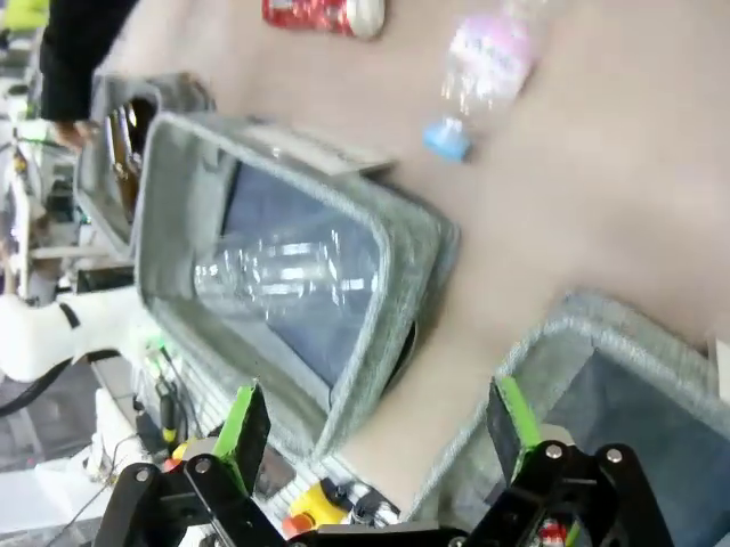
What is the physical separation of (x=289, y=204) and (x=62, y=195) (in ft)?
6.18

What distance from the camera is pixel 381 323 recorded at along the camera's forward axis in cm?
25.4

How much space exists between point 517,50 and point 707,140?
14.1 centimetres

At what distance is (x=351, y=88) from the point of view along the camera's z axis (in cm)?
34.4

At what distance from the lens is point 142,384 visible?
922mm

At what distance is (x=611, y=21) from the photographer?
21.4 centimetres

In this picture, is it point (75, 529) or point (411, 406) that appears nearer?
point (411, 406)

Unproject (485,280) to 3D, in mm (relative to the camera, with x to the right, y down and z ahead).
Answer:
(88, 1, 297)

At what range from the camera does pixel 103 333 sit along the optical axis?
26.36 inches

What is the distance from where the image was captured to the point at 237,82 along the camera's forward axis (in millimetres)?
431

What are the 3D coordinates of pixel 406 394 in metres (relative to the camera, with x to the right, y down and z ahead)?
(0.035, 0.098, 0.345)

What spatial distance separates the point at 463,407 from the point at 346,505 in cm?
36.7

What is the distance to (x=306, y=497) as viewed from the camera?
0.56 m

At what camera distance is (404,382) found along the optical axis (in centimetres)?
34.4

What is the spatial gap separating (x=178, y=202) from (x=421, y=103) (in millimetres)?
278

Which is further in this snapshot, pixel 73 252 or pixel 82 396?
pixel 82 396

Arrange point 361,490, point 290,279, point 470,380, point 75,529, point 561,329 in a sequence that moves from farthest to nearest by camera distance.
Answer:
point 75,529 > point 361,490 > point 290,279 > point 470,380 > point 561,329

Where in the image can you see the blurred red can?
[323, 13]
